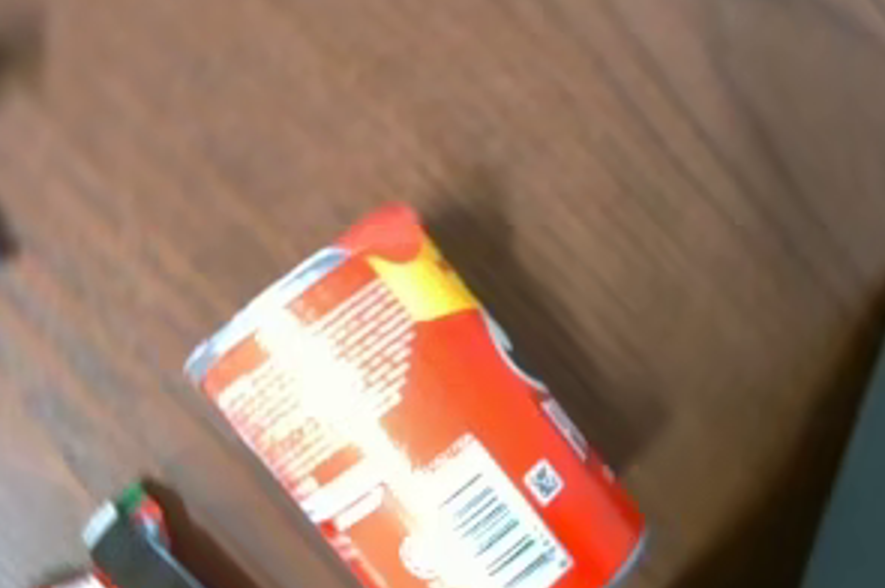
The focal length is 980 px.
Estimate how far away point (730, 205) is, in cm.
32.0
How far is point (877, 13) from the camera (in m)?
0.343
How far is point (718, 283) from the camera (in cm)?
31.6
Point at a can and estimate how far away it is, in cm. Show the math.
Pixel: (418, 442)
Endpoints: (322, 533), (529, 375)
Span in the image = √((529 - 322)² + (533 - 375)²) = 260 px
Real span ≈ 6.1 cm
Depth = focal length · real span / span in the image = 980 · 6.1 / 260 = 23.0 cm
